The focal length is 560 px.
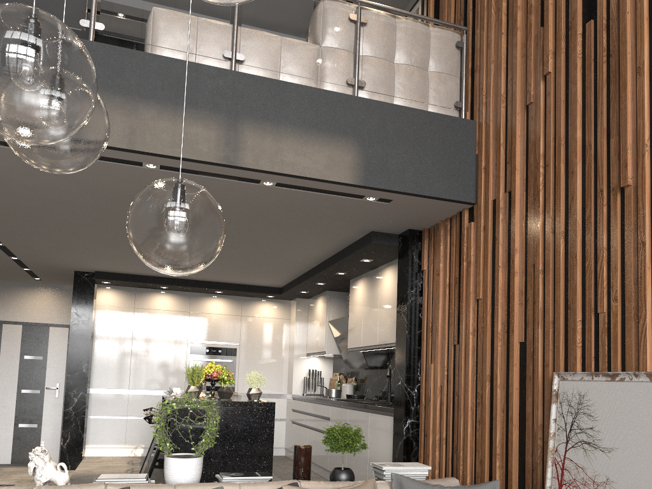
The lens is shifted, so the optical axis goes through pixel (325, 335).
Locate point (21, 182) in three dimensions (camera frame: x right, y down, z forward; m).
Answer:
(-2.10, -1.06, 3.86)

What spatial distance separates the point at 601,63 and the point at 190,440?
154 inches

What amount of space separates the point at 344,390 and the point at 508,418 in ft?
12.7

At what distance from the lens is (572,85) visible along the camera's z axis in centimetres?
306

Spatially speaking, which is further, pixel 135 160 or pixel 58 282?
pixel 58 282

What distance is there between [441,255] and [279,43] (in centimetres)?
189

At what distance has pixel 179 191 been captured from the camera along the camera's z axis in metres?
1.29

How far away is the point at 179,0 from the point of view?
3.44 m

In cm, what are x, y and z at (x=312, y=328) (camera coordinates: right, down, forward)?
(-18, -9, 783)

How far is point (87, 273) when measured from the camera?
7203mm

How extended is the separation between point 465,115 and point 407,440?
2511 millimetres

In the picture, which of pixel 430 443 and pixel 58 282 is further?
pixel 58 282

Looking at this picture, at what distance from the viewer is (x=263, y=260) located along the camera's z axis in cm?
608

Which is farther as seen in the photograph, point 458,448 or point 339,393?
point 339,393

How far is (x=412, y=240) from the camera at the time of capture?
15.2 feet

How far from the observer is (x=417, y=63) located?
3944 millimetres

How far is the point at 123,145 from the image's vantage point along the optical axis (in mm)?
3206

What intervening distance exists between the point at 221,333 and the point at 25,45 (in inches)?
282

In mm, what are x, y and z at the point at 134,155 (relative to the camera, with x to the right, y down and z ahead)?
(-1139, -1065, 3307)

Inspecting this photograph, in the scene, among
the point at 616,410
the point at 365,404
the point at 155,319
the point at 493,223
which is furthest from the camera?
the point at 155,319

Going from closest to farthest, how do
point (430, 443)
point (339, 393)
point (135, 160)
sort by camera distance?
point (135, 160)
point (430, 443)
point (339, 393)

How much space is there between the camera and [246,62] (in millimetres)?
3552

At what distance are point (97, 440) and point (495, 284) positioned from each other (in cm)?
588
